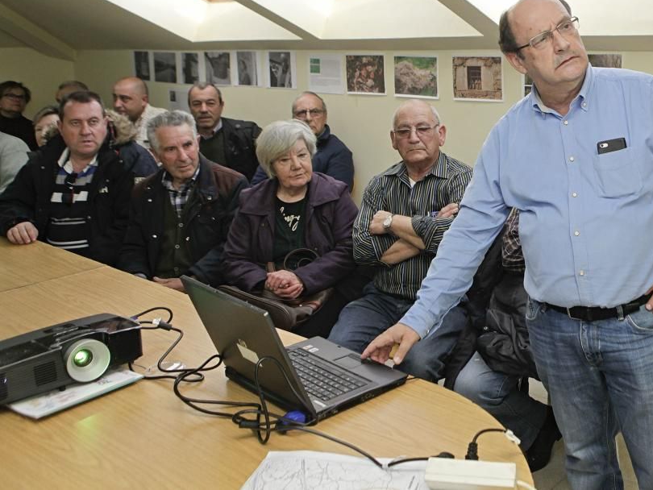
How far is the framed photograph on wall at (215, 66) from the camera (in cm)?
521.5
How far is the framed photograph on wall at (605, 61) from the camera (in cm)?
319.5
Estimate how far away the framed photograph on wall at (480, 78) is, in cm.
366.6
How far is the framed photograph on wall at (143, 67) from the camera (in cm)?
592.2
